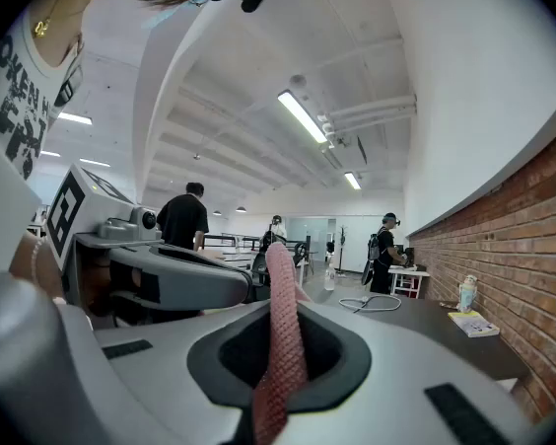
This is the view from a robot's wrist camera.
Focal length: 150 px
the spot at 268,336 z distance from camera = 0.08 metres.
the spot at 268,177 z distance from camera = 5.38 metres.
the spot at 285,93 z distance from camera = 1.54 metres.
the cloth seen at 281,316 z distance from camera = 0.08 metres.
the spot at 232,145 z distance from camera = 3.58 metres.
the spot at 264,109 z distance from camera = 2.36 metres.
